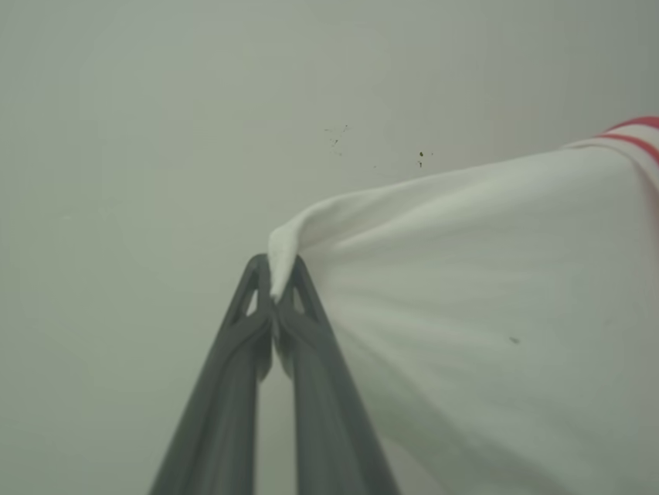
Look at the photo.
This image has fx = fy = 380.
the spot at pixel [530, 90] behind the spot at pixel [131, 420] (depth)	59 mm.
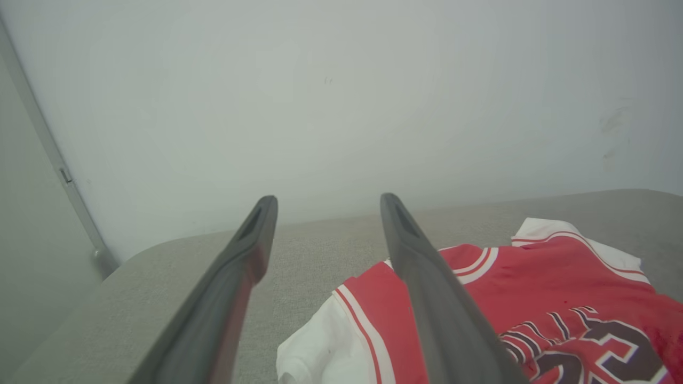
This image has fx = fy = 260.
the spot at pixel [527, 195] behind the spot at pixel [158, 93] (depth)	148 mm.
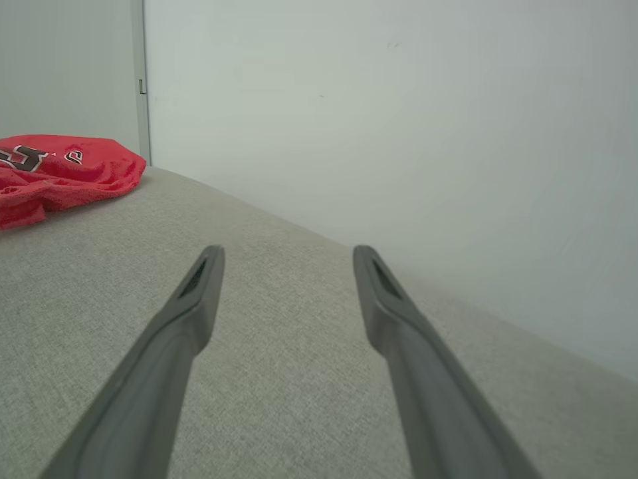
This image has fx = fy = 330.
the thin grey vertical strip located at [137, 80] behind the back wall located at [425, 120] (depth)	297 mm.
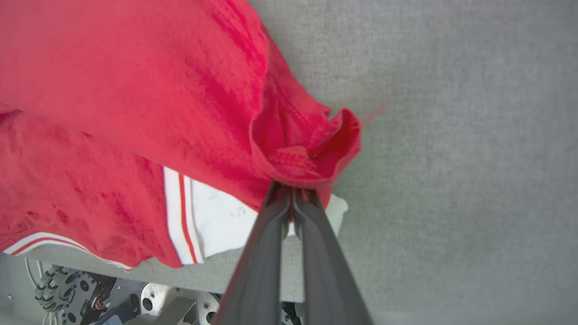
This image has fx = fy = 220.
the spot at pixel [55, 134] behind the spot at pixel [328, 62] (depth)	32 mm.
